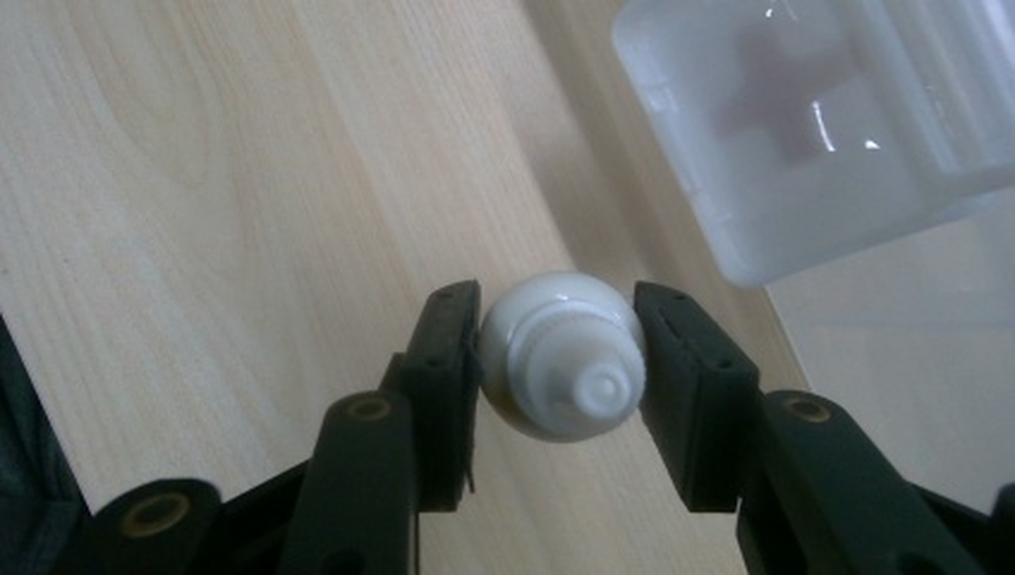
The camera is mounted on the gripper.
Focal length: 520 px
Wider than 10 mm? I mean the small white bottle at (561, 341).
=> yes
